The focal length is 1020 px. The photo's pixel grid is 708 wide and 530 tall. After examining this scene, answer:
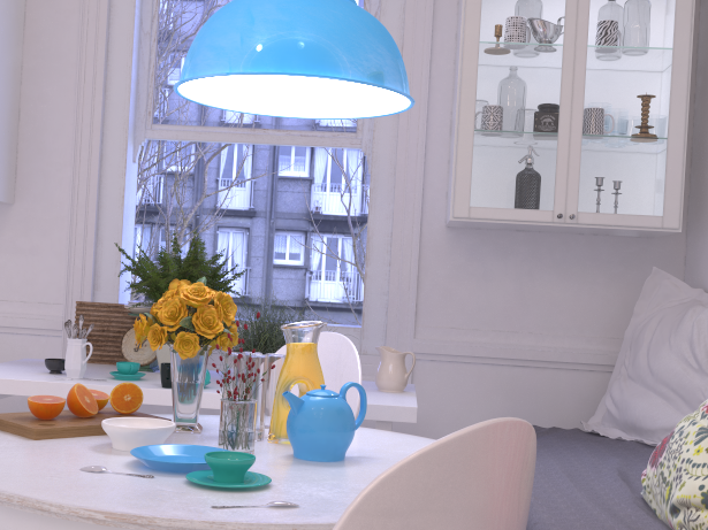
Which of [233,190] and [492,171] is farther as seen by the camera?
[233,190]

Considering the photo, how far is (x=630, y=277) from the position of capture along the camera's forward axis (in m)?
4.09

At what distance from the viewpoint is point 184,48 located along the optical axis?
4352mm

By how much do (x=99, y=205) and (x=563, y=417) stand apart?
2.09 meters

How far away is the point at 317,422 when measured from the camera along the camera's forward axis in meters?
1.98

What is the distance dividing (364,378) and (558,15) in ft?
5.17

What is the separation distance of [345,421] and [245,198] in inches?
223

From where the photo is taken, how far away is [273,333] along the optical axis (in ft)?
11.6

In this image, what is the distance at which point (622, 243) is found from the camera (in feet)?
13.4

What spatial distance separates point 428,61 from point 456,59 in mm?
163

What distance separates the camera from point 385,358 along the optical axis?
3.51m

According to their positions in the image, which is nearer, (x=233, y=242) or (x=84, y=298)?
(x=84, y=298)

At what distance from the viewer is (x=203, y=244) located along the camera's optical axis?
11.9 ft

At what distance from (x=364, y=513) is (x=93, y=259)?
3.38 metres

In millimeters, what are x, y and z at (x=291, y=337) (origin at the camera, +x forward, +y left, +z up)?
(2197, 135, -157)

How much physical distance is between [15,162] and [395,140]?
158cm

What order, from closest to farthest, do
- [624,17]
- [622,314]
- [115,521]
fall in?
[115,521] → [624,17] → [622,314]

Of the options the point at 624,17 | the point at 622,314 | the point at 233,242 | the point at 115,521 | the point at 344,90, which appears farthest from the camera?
the point at 233,242

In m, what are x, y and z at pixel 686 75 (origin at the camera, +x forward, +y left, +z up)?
(3.71, -1.18, 0.68)

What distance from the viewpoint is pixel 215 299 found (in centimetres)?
221

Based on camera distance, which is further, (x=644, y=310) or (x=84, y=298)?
(x=84, y=298)

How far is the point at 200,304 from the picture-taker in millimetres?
2191

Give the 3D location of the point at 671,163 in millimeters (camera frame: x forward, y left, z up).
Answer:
(3706, -1131, 360)
